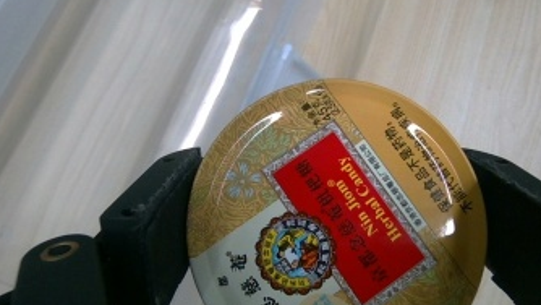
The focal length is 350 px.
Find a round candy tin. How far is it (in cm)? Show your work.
Position in the image: (337, 224)
Edge pixels: (190, 210), (483, 210)
Size in the image = 483 - 190 = 293 px
Physical size ≈ 6.6 cm
Depth = focal length * physical size / size in the image = 350 * 6.6 / 293 = 7.9 cm
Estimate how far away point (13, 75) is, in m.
0.269
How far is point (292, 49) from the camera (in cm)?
27.3
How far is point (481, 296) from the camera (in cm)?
23.3
